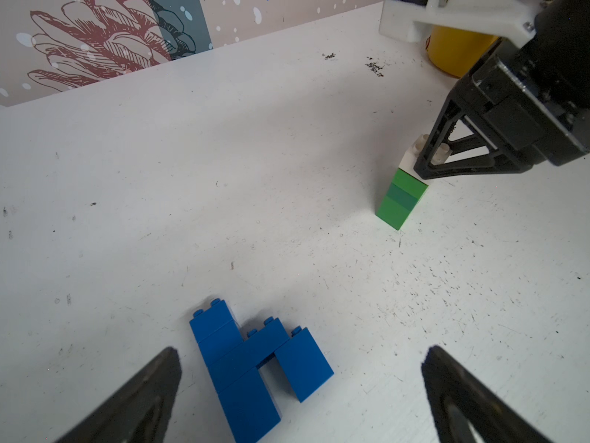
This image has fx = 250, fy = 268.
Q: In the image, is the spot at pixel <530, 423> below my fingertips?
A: Yes.
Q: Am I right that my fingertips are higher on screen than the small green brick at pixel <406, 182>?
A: No.
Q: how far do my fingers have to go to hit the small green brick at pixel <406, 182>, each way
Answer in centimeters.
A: Right: 10.5 cm, up: 0.5 cm and forward: 17.1 cm.
